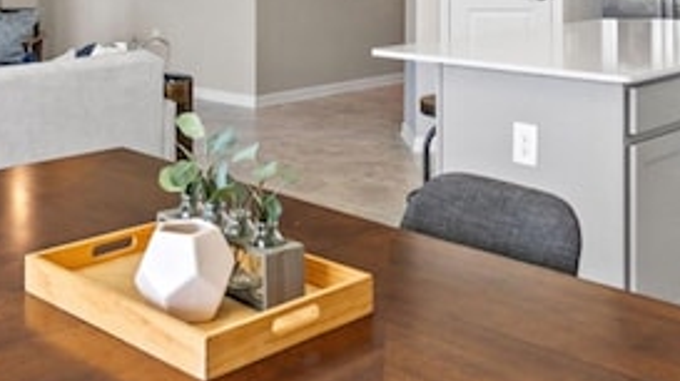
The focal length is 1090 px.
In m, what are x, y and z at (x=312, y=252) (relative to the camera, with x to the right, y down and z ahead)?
(-0.04, 0.09, 1.67)

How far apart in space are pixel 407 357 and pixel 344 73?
7.79m

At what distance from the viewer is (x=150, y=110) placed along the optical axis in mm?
4144

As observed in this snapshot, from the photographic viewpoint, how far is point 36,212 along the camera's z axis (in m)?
1.90

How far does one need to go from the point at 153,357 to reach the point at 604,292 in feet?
2.09

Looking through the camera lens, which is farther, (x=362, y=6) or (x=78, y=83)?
(x=362, y=6)

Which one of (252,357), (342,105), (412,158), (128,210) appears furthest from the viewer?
(342,105)

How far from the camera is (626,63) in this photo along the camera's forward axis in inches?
129

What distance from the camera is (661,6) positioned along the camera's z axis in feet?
19.6

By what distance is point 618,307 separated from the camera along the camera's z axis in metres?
1.49

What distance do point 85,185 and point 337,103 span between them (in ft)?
21.2

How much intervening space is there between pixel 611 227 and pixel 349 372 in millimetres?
2121

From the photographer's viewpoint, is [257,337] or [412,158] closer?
[257,337]

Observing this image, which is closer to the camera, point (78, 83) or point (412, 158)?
point (78, 83)

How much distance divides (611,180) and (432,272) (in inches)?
67.5

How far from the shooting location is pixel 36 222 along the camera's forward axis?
1837 mm

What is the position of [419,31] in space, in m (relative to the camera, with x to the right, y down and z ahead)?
(0.48, -0.98, 6.73)

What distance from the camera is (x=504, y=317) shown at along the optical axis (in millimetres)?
1440

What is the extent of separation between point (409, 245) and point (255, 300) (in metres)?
0.43

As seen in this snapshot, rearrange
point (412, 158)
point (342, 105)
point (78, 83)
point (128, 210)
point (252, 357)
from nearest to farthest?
point (252, 357), point (128, 210), point (78, 83), point (412, 158), point (342, 105)

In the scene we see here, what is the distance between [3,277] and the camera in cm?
153

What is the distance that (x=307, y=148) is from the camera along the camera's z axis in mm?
6698

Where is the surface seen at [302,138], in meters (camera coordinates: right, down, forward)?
(-0.25, -0.34, 7.01)
